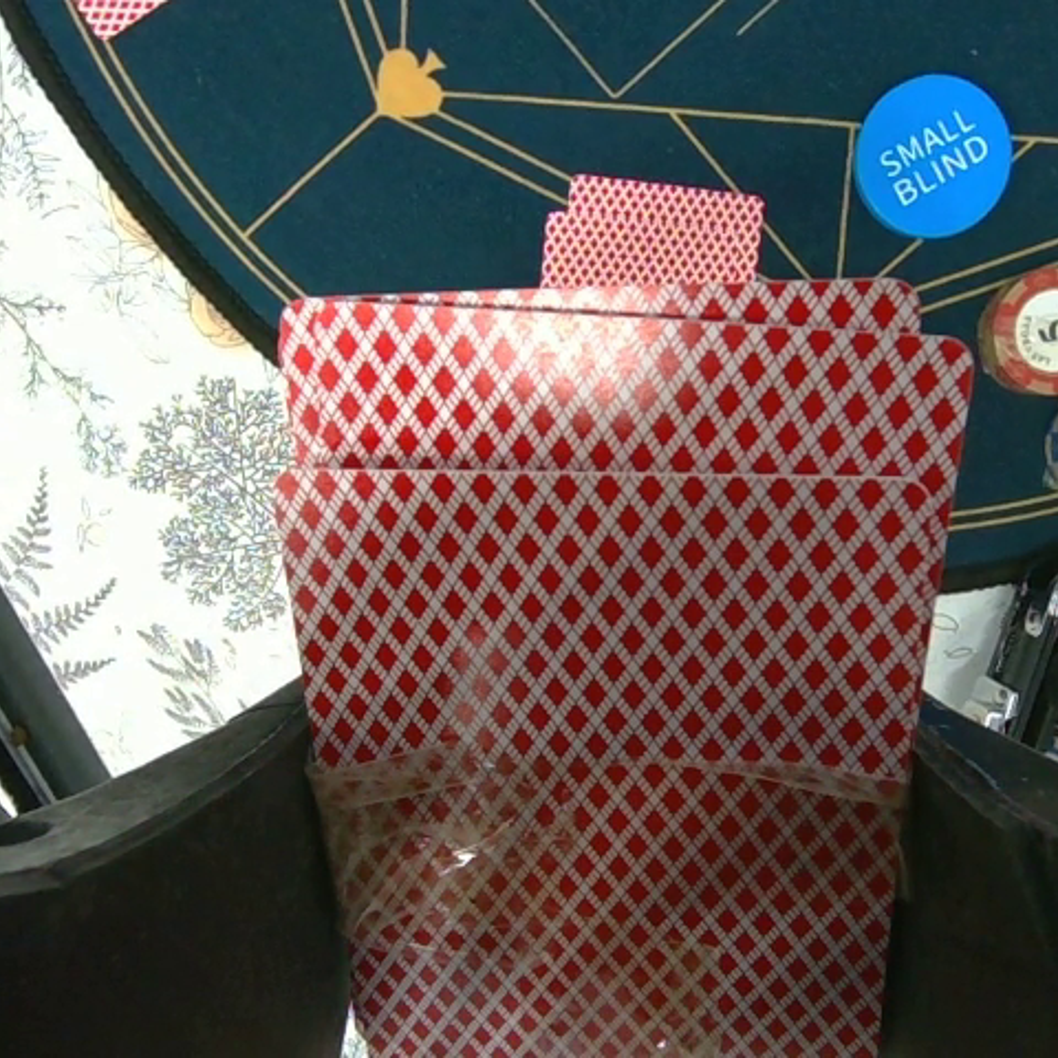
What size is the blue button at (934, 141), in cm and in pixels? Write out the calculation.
Real size ≈ 5.0 cm
Edge pixels: (934, 76), (934, 236)
Size in pixels = 236 - 76 = 160 px
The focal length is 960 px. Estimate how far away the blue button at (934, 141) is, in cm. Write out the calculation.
Depth = focal length · real size / size in pixels = 960 · 5.0 / 160 = 30.0 cm
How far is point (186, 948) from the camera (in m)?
0.073
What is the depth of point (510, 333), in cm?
9.2
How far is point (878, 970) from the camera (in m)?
0.105
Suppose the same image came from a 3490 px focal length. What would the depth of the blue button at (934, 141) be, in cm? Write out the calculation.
Depth = focal length · real size / size in pixels = 3490 · 5.0 / 160 = 109.1 cm
